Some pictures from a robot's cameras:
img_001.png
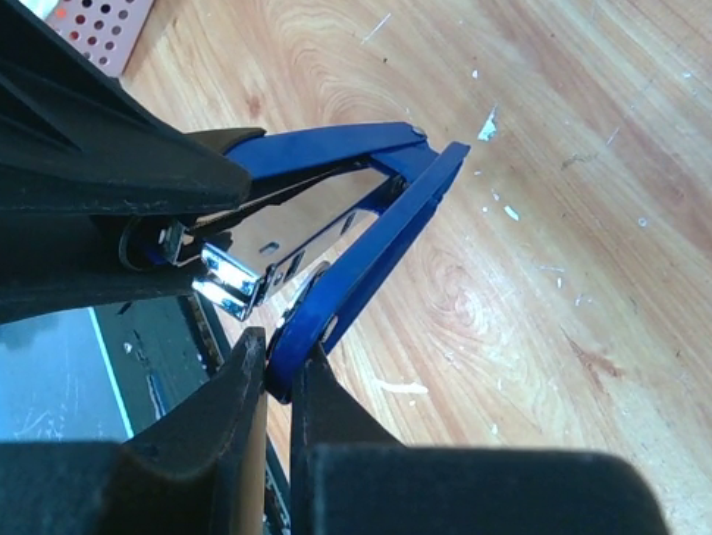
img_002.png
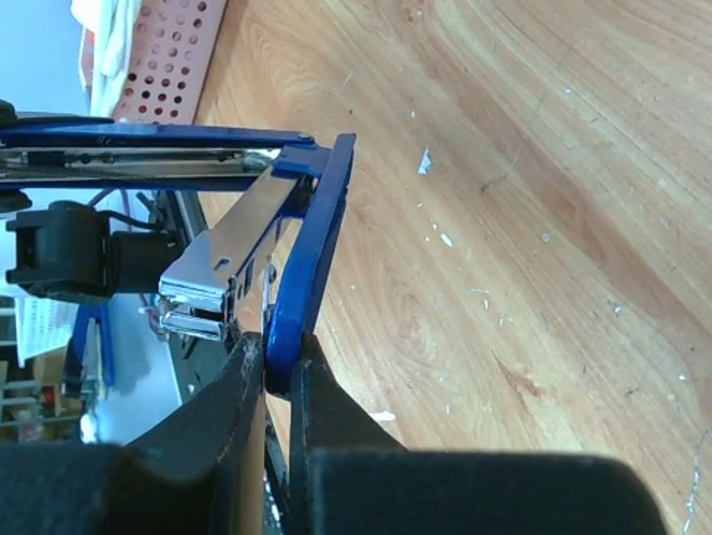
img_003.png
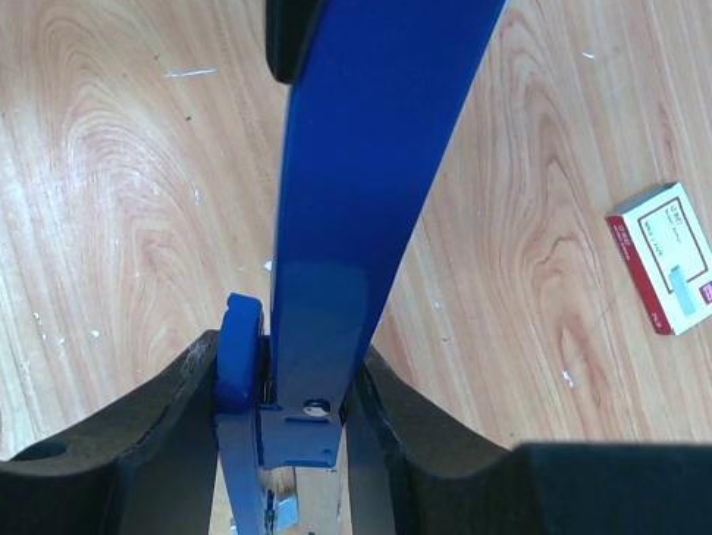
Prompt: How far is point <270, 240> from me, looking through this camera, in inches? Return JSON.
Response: {"value_in": 10}

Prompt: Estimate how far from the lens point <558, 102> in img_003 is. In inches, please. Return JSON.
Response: {"value_in": 12}

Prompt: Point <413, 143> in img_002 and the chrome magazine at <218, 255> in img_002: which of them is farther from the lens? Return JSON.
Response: {"value": "point <413, 143> in img_002"}

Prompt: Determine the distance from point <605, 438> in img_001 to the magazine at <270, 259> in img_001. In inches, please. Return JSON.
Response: {"value_in": 7}

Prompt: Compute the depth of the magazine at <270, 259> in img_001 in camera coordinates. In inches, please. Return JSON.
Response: {"value_in": 5}

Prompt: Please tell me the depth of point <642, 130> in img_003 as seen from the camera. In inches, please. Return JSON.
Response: {"value_in": 12}

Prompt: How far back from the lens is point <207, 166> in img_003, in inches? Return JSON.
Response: {"value_in": 10}

